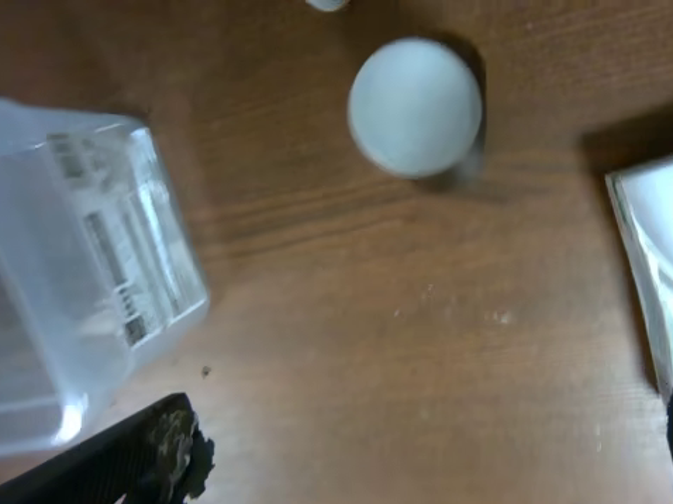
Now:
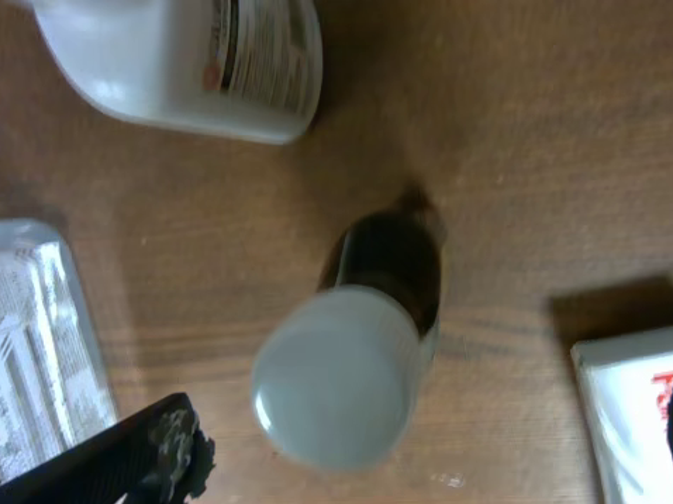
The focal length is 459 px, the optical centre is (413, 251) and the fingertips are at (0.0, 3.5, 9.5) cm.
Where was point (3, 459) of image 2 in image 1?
[133, 296]
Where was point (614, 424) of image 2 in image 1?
[646, 230]
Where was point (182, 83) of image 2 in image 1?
out of view
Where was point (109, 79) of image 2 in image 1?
out of view
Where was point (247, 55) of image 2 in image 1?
out of view
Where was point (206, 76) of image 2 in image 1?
out of view
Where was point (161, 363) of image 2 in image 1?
[239, 237]
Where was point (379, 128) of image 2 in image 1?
out of view
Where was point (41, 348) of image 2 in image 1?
[145, 214]
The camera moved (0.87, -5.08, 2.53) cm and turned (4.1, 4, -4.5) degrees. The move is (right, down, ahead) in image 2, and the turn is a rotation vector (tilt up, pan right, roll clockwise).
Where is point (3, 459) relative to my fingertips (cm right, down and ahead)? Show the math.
Match in image 1: (133, 296)
Lens distortion: small
Without the rotation = (133, 296) rotated by (-4.1, -4, 4.5) degrees = (80, 308)
Disparity in y = 308 - 459 = -151 px
Pixels from centre = 308 - 251 = 57 px
Depth = (focal length * move down - pixels from centre * move ahead) / disparity = (459 * (-5.08) - 57 * 2.53) / (-151) = (-2331.72 - 144.21) / (-151) = -2475.93 / (-151) = 16.4 cm
Right of the camera ≈ -14.8 cm
Down from the camera ≈ 7.5 cm
Offset = (right, down, depth) - fingertips = (-14.8, 7.5, 16.4) - (0.0, 3.5, 9.5) = (-14.8, 4.0, 6.9) cm
Between the fingers? no
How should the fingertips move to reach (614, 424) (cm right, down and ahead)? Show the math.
Match in image 1: (646, 230)
Lens distortion: small
Without the rotation = (646, 230) rotated by (-4.1, -4, 4.5) degrees = (607, 280)
Disparity in y = 280 - 424 = -144 px
Pixels from centre = 280 - 251 = 29 px
Depth = (focal length * move down - pixels from centre * move ahead) / disparity = (459 * (-5.08) - 29 * 2.53) / (-144) = (-2331.72 - 73.37) / (-144) = -2405.09 / (-144) = 16.7 cm
Right of the camera = (x - centre x) * depth / focal length = (614 - 413) * 16.7 / 459 = 7.3 cm
Down from the camera = (y - centre y) * depth / focal length = (424 - 251) * 16.7 / 459 = 6.3 cm
Offset = (right, down, depth) - fingertips = (7.3, 6.3, 16.7) - (0.0, 3.5, 9.5) = (7.3, 2.8, 7.2) cm
Between the fingers? no
